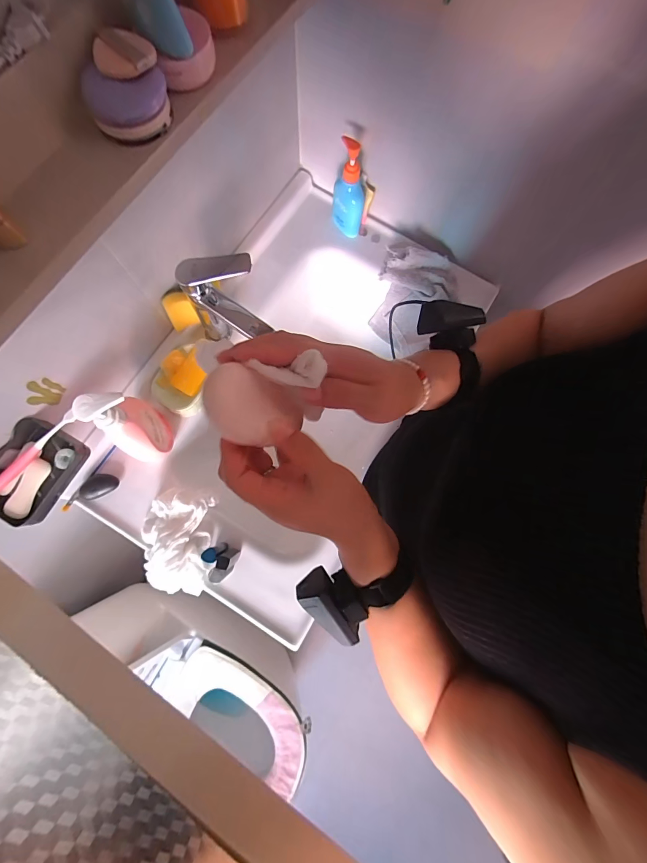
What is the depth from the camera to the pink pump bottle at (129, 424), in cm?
50.6
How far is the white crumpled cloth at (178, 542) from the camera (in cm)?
56.2
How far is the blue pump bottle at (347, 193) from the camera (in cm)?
65.4
